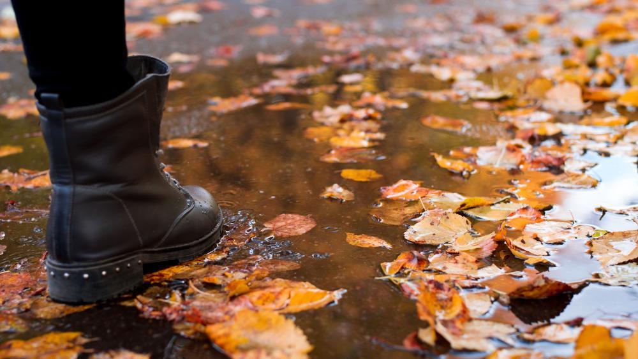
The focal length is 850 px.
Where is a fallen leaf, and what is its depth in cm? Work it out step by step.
Position in the image: (438, 229)
Endpoints: (403, 236), (470, 224)
Size in pixels = √((470 − 403)² + (236 − 224)²) = 68 px
True size ≈ 7.8 cm
Depth = focal length × true size / size in pixels = 850 × 7.8 / 68 = 97.5 cm
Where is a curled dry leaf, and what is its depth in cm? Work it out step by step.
Position in the image: (478, 335)
Endpoints: (443, 337), (515, 332)
Size in pixels = √((515 − 443)² + (337 − 332)²) = 72 px
True size ≈ 6.7 cm
Depth = focal length × true size / size in pixels = 850 × 6.7 / 72 = 79.1 cm
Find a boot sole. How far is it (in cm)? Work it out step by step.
Position in the image: (117, 271)
Endpoints: (48, 292), (218, 241)
Size in pixels = √((218 − 48)² + (292 − 241)²) = 177 px
True size ≈ 17.8 cm
Depth = focal length × true size / size in pixels = 850 × 17.8 / 177 = 85.5 cm
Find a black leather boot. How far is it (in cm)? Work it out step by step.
Position in the image: (118, 192)
Endpoints: (112, 297), (129, 58)
Size in pixels = √((129 − 112)² + (297 − 58)²) = 240 px
True size ≈ 24.2 cm
Depth = focal length × true size / size in pixels = 850 × 24.2 / 240 = 85.7 cm
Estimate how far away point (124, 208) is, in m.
0.873
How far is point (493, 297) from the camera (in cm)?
84.9
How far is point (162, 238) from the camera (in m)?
0.910
